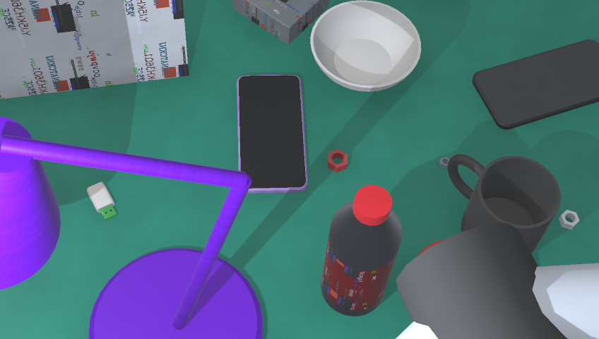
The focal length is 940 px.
Query: Give the depth of the mug seen at (508,195) relative to the camera. (Unit: cm) Roughly is fine.
Result: 93
Query: Range to the USB stick seen at (102,200)? (Unit: cm) Roughly is fine.
Result: 91
Query: Tell me how far it is between the spot at (571,42) and the phone seen at (540,85). (Unit: cm) Roughly is fine.
Result: 8
Query: Estimate how far from the lens the spot at (506,321) is. (Unit: cm) Roughly is fine.
Result: 48
